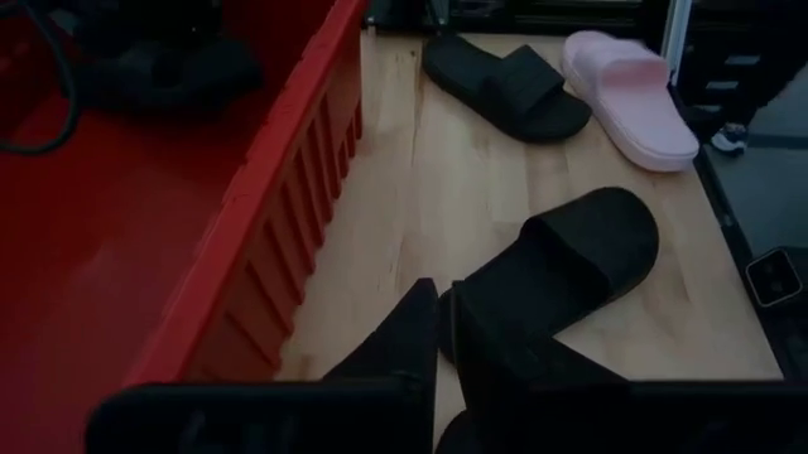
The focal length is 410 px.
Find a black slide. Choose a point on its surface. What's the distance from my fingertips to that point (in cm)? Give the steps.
Where the fingertips would meet: at (445, 301), depth: about 11.0 cm
Black slide: at (509, 87), depth: about 48.8 cm
Forward = object depth - fingertip depth = 48.8 - 11.0 = 37.8 cm
Right of the fingertips: about 11.2 cm
Down from the fingertips: about -19.0 cm
Distance = sqrt(forward^2 + right^2 + down^2) = sqrt(37.8^2 + 11.2^2 + (-19.0)^2) = 43.8 cm
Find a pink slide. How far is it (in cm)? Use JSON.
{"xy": [615, 73], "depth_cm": 51.4}
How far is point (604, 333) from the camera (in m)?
0.362
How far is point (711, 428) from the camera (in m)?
0.036
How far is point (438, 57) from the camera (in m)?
0.561
